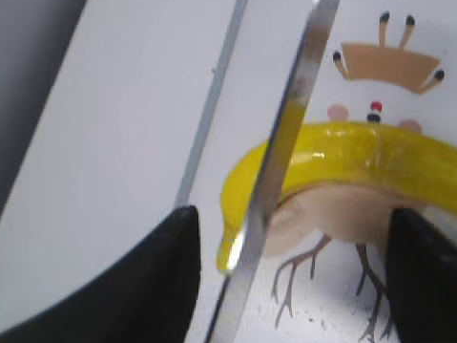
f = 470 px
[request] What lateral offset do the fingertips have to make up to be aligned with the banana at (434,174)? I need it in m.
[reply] That's 0.074 m to the right.
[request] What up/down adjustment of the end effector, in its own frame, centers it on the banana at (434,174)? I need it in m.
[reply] Shift 0.038 m down.
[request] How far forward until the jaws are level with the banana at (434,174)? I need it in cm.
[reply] 11.4 cm more.
